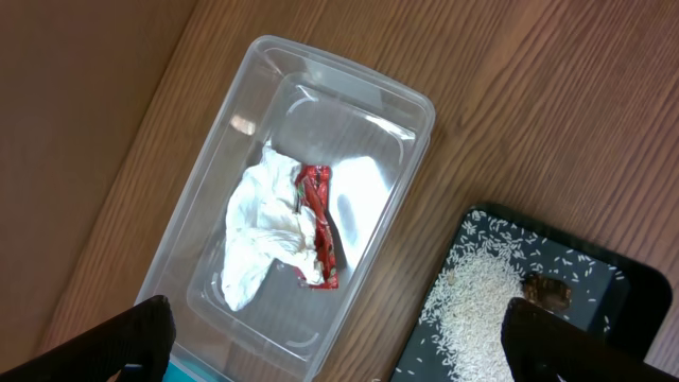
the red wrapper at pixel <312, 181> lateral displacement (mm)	left: 29
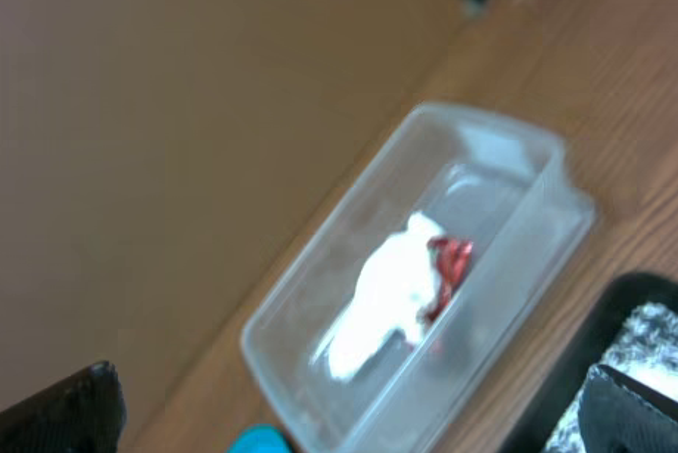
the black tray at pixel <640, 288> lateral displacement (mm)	right: 219
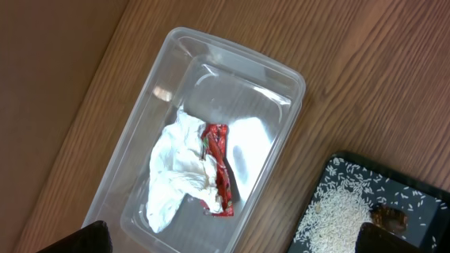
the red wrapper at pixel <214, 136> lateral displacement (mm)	left: 29
